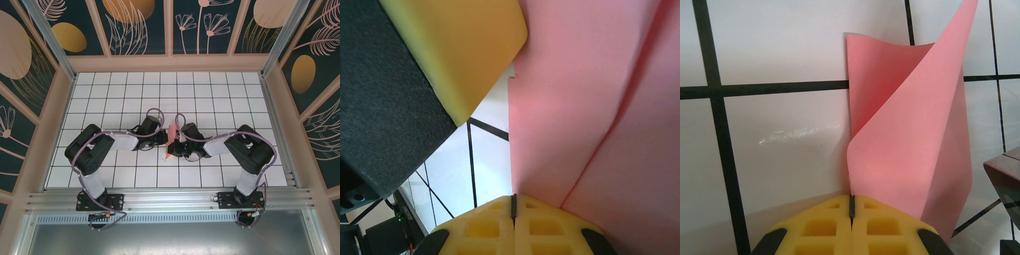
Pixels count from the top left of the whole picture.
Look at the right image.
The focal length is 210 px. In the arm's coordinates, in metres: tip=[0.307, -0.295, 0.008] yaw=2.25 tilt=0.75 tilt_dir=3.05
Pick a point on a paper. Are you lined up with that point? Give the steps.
Paper: at (908, 149)
Going straight down, the gripper lands at: (849, 204)
Offset right in the picture ≈ 0.032 m
Offset up in the picture ≈ 0.025 m
Picture right, in the arm's axes = (cos(yaw), sin(yaw)) = (cos(2.25), sin(2.25)) = (-0.628, 0.778)
Picture up, in the arm's axes = (-sin(yaw), cos(yaw)) = (-0.778, -0.628)
Move = offset right × picture right + offset up × picture up = 0.032 × (-0.628, 0.778) + 0.025 × (-0.778, -0.628) = (-0.040, 0.009) m
New position = tip + move = (0.307, -0.295) + (-0.040, 0.009) = (0.267, -0.286) m
Length of the move = √((-0.040)² + 0.009²) = 0.041 m
Lined up (within 0.02 m)? 0.041 ≥ 0.02, so no
